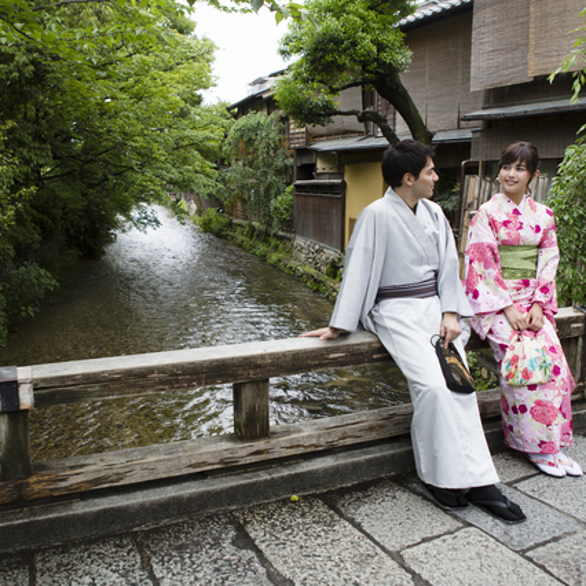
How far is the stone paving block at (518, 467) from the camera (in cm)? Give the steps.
Opposite edges: (500, 480), (536, 469)
True size ≈ 21.7 cm
Size in pixels = sqrt((536 - 500)^2 + (480 - 469)^2) = 38 px
Focal length ≈ 530 px
Depth = focal length * true size / size in pixels = 530 * 21.7 / 38 = 302.7 cm
